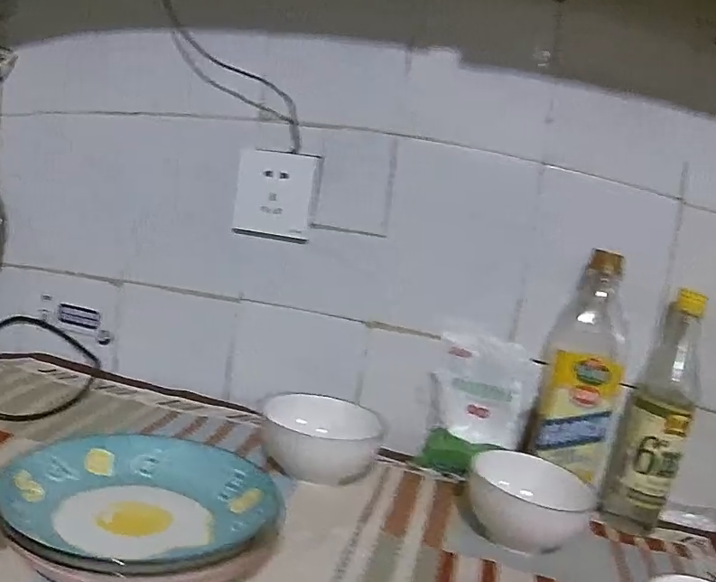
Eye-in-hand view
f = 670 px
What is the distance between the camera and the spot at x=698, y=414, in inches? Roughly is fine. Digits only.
26

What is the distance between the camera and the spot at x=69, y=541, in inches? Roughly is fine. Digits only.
15

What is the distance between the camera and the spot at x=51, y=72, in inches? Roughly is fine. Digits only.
30

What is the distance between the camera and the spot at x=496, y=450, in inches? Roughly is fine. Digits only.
23

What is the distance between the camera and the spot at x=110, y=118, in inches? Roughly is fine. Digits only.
30

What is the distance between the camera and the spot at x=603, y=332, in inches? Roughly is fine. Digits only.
24

